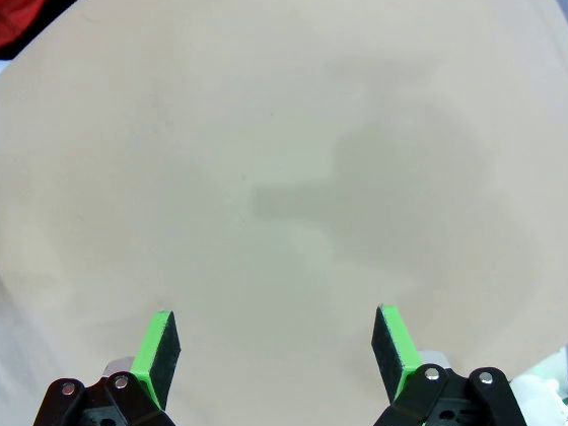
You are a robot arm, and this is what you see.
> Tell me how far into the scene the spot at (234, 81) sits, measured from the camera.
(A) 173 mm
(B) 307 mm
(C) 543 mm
B
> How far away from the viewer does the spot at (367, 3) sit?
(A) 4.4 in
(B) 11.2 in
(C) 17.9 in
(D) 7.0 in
B
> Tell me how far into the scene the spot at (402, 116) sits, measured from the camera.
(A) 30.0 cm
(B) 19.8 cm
A
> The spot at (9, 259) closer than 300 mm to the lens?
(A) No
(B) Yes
A
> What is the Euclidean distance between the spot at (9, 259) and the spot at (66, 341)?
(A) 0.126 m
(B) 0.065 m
A
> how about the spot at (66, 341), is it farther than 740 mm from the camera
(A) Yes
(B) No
B
